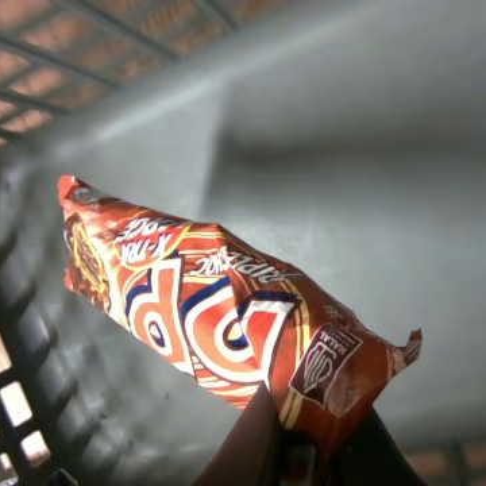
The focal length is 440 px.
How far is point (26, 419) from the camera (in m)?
0.268
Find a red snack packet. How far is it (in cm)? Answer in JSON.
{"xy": [219, 304], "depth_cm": 9.3}
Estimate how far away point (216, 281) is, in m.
0.095
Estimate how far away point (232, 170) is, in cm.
23.1
